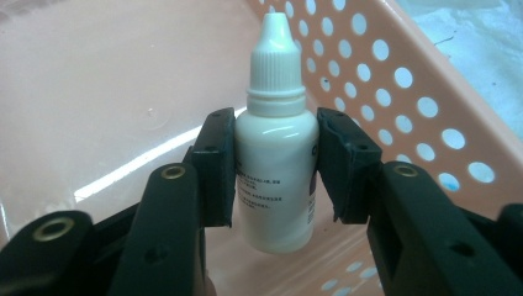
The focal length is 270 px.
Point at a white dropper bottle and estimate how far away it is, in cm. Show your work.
Location: (276, 125)
Opposite edges: (234, 133), (317, 133)
Span in the image = 317 - 234 = 83 px
True span ~ 2.7 cm
Depth = focal length * true span / span in the image = 270 * 2.7 / 83 = 8.8 cm
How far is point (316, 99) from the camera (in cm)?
17.3
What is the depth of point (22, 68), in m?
0.174
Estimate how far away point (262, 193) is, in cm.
9.2
